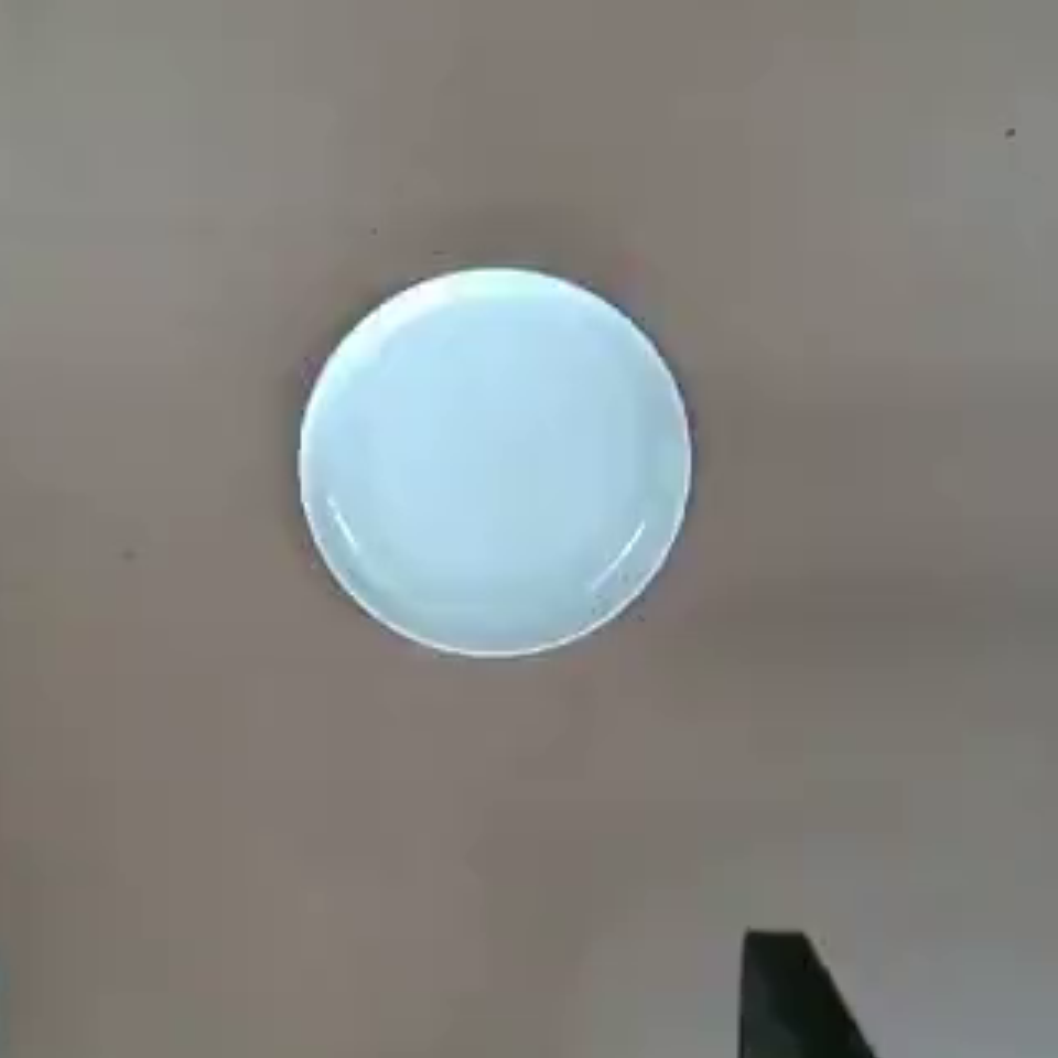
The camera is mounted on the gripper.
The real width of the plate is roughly 18.4 centimeters.
